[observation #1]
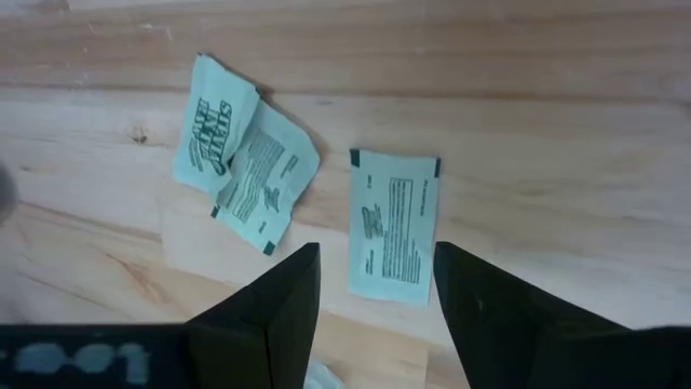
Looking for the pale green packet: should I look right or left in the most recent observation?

left

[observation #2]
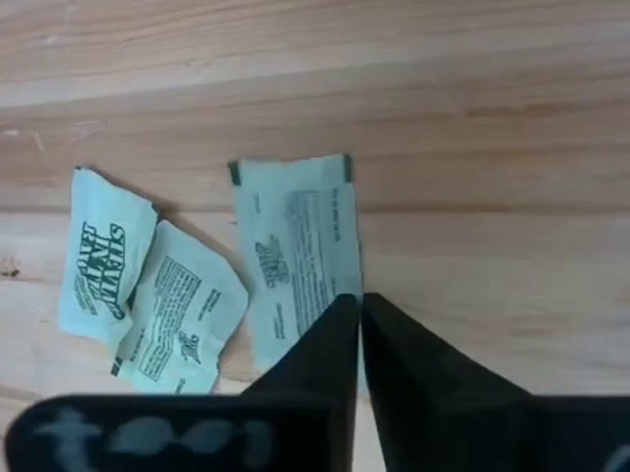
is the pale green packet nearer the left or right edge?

left

